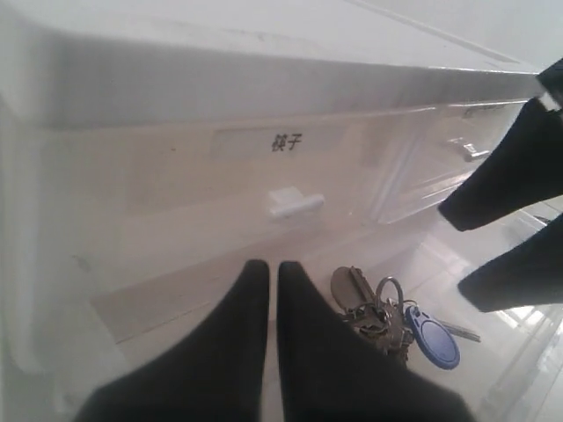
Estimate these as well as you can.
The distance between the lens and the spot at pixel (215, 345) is 7.2 cm.
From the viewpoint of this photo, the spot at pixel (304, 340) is 7.6 cm away.
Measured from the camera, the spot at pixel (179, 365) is 6.5 cm away.
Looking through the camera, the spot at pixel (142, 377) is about 6.2 cm away.
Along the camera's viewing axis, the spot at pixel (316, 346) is 7.3 cm out.
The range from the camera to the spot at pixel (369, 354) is 7.1 cm.
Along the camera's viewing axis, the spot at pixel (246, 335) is 7.8 cm out.
